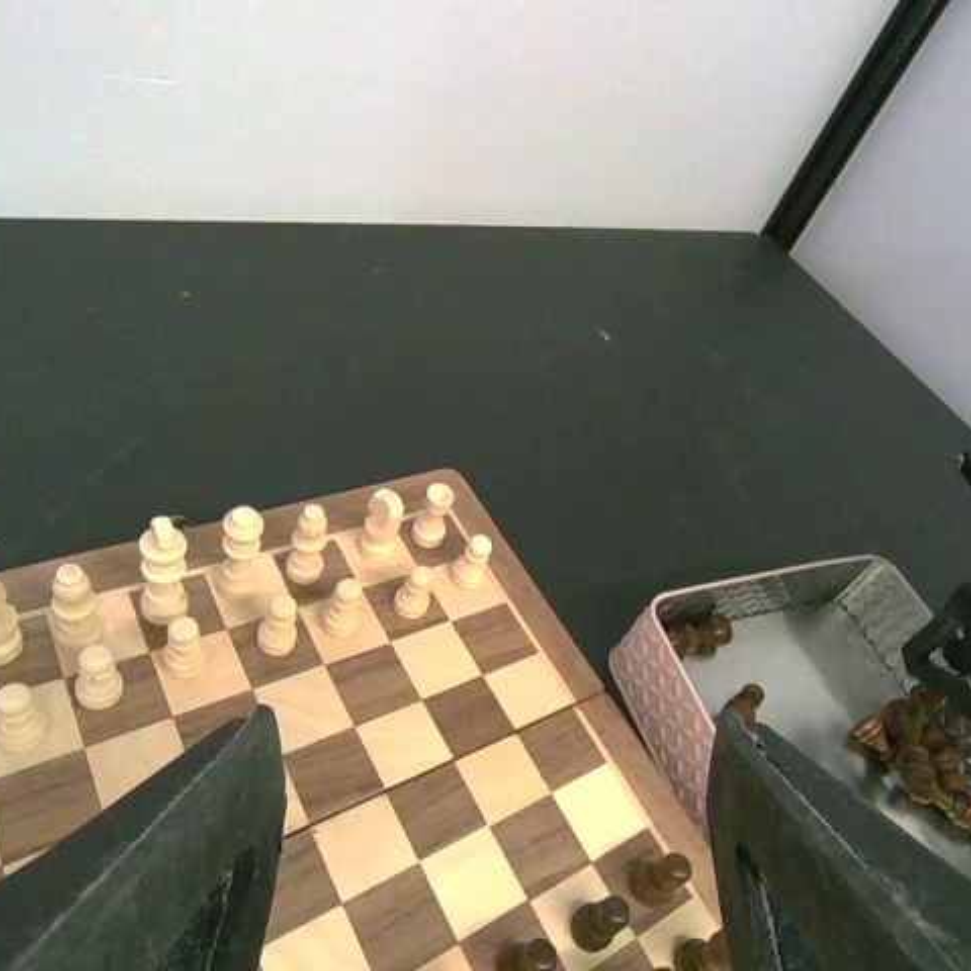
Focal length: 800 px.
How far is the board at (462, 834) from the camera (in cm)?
32.0
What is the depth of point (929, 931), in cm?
5.2
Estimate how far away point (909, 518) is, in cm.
56.3
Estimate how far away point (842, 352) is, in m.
0.702
